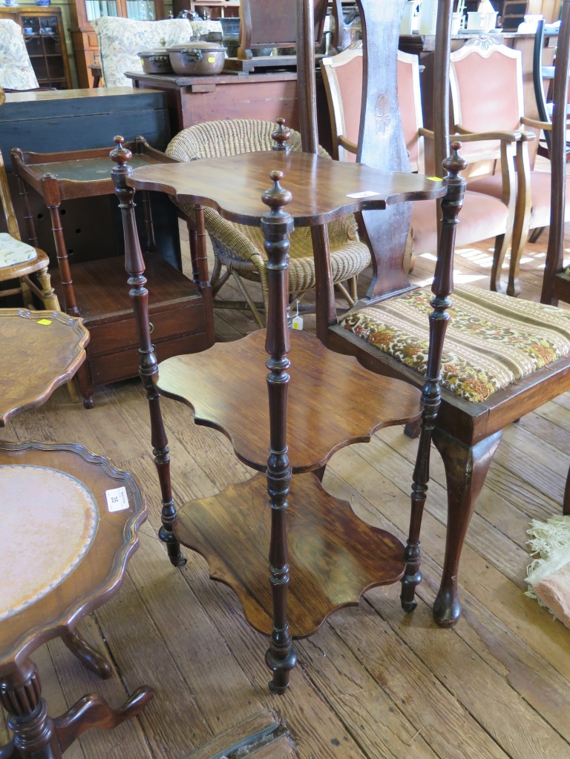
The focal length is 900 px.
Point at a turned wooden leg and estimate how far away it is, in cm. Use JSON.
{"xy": [145, 349], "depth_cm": 154.1}
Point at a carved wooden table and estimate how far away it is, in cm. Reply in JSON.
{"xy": [290, 413], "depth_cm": 147.5}
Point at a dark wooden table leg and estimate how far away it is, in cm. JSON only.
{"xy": [277, 433], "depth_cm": 130.0}
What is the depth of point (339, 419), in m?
1.456
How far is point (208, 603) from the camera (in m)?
1.681
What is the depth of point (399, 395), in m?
1.514
